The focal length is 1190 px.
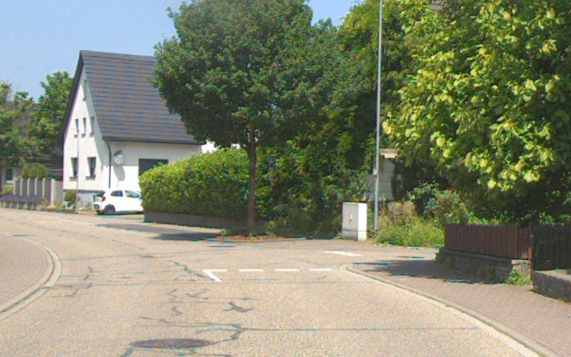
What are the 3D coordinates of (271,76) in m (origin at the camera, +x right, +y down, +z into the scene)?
(-0.41, -2.90, 35.99)

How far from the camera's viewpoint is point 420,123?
842 inches

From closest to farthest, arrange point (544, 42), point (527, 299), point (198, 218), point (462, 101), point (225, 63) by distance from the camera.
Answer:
point (527, 299), point (544, 42), point (462, 101), point (225, 63), point (198, 218)

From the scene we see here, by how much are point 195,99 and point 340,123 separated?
26.6 ft

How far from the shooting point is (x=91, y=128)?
77451 mm

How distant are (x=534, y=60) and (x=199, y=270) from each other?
9.09 meters

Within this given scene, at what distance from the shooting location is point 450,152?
69.2ft

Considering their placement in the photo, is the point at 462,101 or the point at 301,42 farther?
the point at 301,42

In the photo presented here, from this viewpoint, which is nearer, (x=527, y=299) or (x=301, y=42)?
(x=527, y=299)

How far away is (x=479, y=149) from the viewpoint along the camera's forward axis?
20404mm

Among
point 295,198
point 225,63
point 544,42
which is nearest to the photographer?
point 544,42

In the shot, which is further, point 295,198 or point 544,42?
point 295,198

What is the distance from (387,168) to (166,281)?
21513 millimetres

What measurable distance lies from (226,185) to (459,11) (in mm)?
25206

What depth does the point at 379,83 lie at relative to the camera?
126 ft

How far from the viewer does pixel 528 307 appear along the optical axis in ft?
53.5

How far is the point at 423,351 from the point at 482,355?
665 millimetres

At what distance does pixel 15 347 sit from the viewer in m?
12.8

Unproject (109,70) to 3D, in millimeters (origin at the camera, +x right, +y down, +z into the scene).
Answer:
(-11215, -6601, 78652)

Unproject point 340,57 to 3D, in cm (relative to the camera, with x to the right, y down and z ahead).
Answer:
(182, -380, 3929)

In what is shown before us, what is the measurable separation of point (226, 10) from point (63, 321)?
22.6 meters

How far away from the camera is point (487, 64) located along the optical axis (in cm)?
2057

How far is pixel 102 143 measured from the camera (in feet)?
247
